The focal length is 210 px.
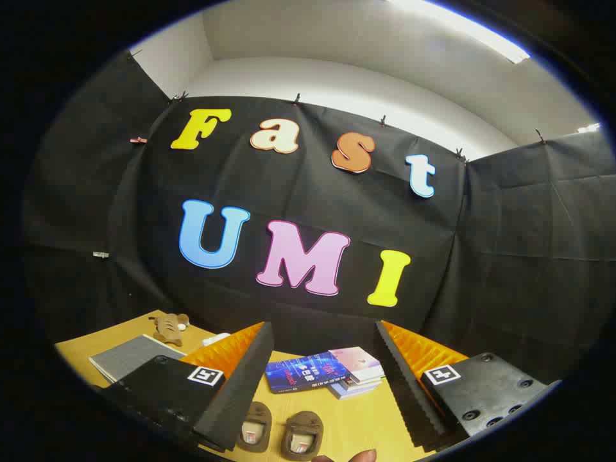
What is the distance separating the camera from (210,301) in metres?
0.88

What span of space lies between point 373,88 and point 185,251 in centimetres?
237.2

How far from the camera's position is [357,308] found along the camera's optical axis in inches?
36.24

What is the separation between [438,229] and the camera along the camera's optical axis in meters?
1.02

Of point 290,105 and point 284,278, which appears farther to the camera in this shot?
point 290,105

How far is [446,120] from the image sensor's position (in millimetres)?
1711

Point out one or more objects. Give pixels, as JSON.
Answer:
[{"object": "wooden table", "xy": [360, 420]}]

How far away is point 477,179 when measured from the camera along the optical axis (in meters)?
0.98

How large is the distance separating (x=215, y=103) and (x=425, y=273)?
1.75 m

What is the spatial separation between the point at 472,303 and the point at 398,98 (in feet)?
7.48

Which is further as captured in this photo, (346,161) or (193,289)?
(346,161)

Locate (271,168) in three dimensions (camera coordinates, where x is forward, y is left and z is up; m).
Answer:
(0.992, 0.187, 0.355)

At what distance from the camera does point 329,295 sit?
3.003ft

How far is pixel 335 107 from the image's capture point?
117.7cm

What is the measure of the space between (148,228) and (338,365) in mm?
1161

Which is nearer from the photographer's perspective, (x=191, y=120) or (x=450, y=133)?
(x=191, y=120)

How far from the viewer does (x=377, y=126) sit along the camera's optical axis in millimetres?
1110

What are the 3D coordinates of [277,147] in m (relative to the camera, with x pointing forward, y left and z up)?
(1.023, 0.168, 0.505)
